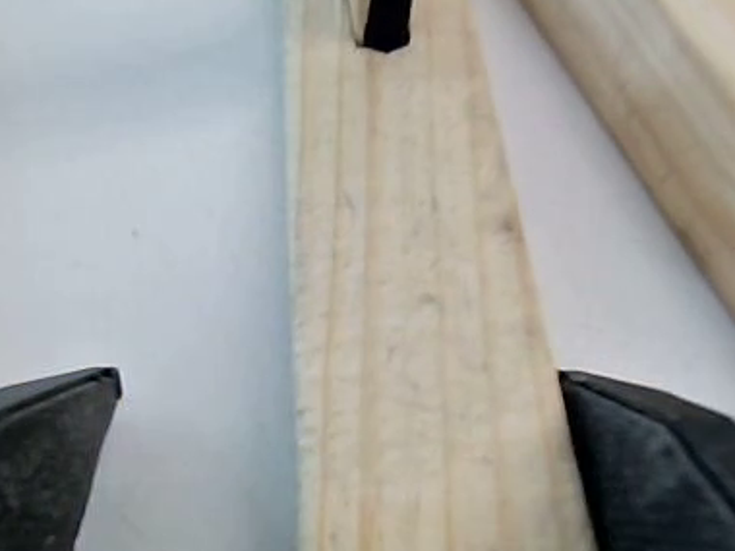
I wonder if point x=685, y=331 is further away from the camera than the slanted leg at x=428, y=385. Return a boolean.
True
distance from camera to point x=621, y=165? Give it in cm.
13.6 centimetres.
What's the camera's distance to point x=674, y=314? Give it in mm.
117 millimetres.
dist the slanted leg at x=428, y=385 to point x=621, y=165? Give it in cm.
7.9 centimetres.
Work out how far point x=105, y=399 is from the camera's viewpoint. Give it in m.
0.083 metres.
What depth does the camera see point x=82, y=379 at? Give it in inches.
3.0 inches.
